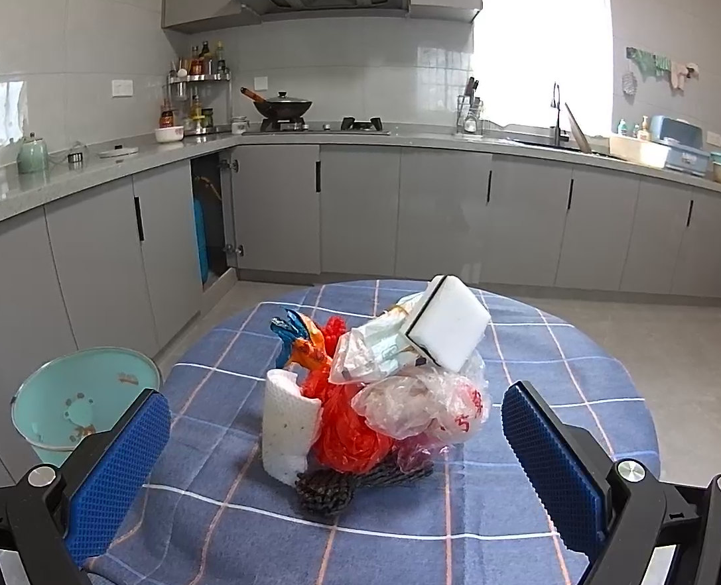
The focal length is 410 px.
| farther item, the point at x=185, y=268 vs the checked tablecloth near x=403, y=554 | the point at x=185, y=268 |
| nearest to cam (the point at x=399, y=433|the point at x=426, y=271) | the point at x=399, y=433 |
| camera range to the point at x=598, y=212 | 182.4 cm |
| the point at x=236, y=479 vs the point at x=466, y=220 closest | the point at x=236, y=479 |
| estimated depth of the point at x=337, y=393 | 29.3 cm |
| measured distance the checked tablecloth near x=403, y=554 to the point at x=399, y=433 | 10.0 cm |
